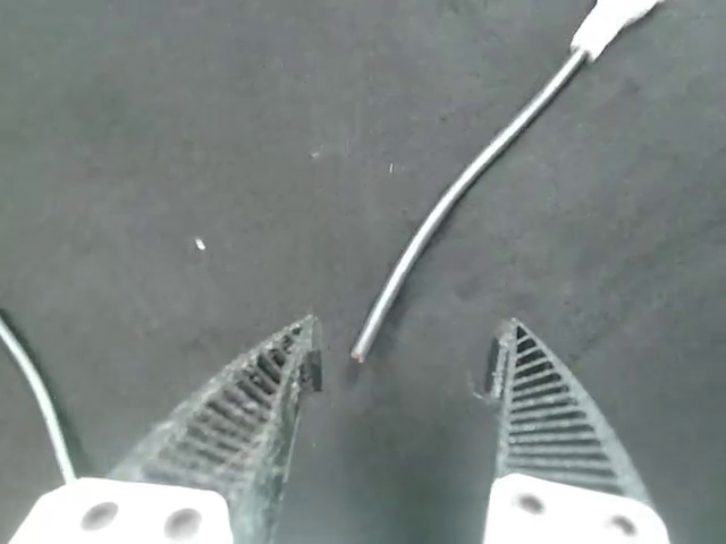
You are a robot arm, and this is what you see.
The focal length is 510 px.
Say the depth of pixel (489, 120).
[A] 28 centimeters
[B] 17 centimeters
[B]
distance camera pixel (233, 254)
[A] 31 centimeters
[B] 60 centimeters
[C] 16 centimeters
[C]
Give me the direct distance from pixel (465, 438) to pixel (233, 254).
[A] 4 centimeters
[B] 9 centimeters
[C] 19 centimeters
[B]
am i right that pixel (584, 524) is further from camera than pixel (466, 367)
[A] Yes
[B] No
[B]
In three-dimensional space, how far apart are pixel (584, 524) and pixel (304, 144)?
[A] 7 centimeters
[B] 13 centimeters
[B]
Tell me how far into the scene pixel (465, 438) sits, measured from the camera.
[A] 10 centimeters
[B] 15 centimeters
[B]
